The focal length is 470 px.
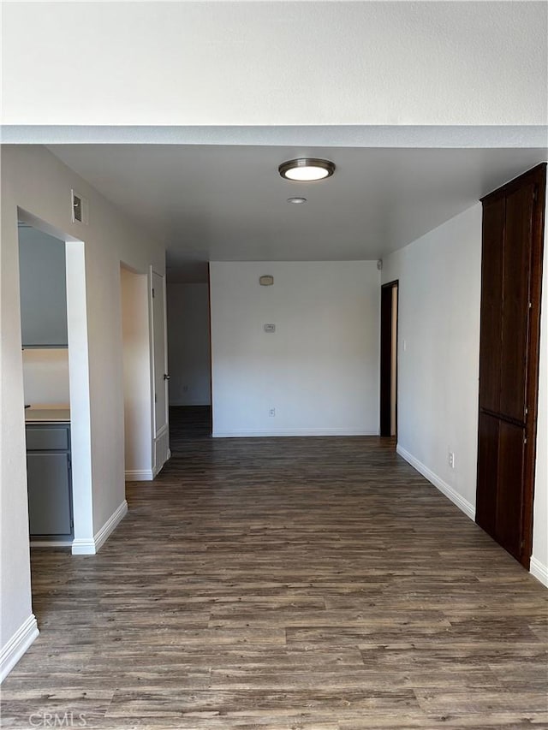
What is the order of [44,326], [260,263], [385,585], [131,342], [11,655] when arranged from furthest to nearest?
[260,263]
[131,342]
[44,326]
[385,585]
[11,655]

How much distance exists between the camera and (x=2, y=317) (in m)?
2.02

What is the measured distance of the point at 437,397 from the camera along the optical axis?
4387mm

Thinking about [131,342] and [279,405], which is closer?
[131,342]

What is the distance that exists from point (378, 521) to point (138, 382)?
2.60 metres

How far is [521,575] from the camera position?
2795mm

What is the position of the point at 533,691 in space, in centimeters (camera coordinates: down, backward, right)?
(133, -191, 105)

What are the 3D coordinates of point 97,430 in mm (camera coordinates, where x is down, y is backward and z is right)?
(443, -3189, -1203)

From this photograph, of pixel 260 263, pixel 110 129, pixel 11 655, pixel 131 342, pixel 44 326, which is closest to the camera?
pixel 110 129

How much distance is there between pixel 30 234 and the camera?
3.29 meters

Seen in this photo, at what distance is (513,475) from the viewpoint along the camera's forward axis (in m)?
2.99

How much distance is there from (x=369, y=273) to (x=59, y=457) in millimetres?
4751

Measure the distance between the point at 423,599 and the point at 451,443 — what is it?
5.87ft

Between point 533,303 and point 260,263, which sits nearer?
point 533,303

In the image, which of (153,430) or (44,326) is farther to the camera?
(153,430)

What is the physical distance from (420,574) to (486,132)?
2408 millimetres

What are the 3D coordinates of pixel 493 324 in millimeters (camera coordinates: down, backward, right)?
(-280, -3258, 1527)

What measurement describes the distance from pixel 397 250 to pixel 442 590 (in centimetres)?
400

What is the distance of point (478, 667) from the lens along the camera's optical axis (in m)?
2.04

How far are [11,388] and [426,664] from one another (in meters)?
2.19

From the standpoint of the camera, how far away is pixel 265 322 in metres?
6.56

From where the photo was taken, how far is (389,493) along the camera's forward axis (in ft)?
14.1

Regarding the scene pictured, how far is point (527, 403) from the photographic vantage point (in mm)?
2826
